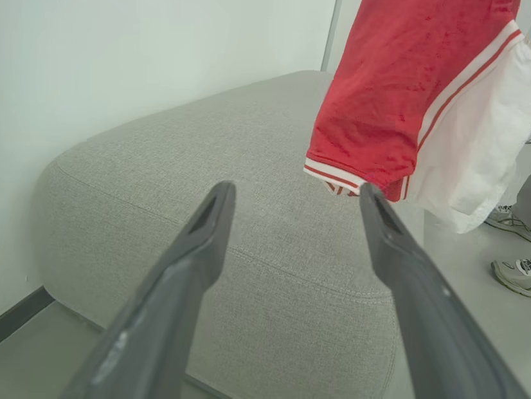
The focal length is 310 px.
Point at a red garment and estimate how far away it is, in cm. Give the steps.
Location: (434, 31)
Opposite edges: (350, 32), (476, 80)
Apparent size = sqrt((476 - 350)**2 + (80 - 32)**2) = 135 px
Physical size ~ 11.4 cm
Depth = focal length * physical size / apparent size = 310 * 11.4 / 135 = 26.2 cm
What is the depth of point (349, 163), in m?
0.30
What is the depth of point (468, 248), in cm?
99.2
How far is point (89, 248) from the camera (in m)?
0.39
